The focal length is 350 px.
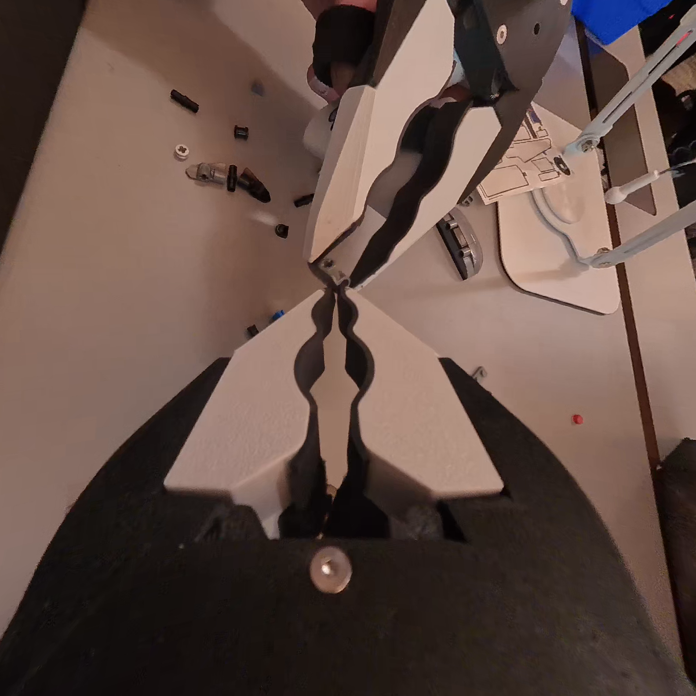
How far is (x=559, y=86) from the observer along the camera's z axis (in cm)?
41.6

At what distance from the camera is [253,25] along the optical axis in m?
0.238

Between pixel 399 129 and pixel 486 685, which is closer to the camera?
pixel 486 685

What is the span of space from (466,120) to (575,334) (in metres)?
0.267

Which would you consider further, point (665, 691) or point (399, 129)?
point (399, 129)

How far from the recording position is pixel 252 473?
6.7cm

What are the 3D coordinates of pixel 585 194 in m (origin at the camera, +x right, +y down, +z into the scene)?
(0.260, -0.172, 0.388)

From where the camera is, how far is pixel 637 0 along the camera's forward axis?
0.436 metres

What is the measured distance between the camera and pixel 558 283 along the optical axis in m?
0.338

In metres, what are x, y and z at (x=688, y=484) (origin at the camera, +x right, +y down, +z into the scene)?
(0.302, 0.118, 0.336)

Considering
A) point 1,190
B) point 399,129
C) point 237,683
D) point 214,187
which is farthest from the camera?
point 214,187

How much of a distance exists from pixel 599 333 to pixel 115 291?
41.1cm

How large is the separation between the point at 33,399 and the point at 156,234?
99 millimetres

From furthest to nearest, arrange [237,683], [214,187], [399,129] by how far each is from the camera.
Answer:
[214,187], [399,129], [237,683]

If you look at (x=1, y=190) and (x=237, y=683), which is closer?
(x=237, y=683)

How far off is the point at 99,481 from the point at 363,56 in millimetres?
149

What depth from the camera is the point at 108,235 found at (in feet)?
0.583

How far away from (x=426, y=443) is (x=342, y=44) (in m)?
0.150

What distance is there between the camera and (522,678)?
44mm

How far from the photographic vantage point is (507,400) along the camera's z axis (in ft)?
0.941

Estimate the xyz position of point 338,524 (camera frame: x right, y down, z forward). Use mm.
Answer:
(-6, 98, 208)

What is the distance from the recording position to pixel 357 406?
82 mm
